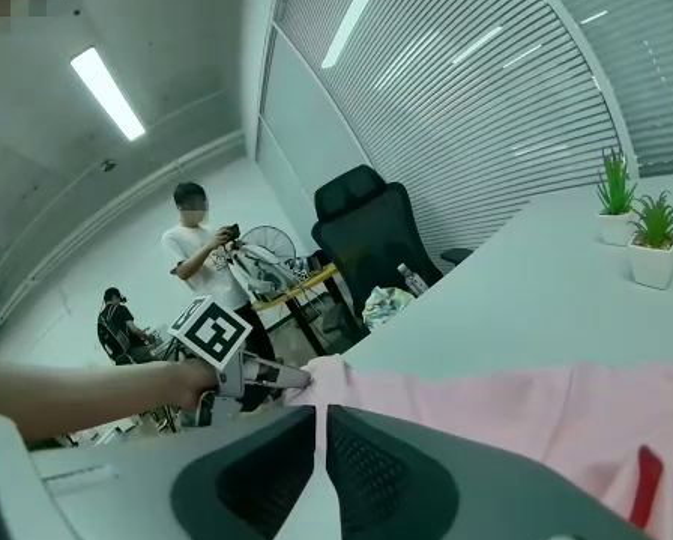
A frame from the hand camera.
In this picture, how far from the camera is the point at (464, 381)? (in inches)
7.6 in or so.
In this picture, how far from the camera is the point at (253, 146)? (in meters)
The camera is 2.785 m from the point at (253, 146).
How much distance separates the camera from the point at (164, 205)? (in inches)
106.6 in, roughly.
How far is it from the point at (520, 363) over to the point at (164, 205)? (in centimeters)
Estimated: 377.0 cm.
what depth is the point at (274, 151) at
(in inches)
Estimated at 93.3 in.
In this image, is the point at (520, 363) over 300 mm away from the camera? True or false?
false
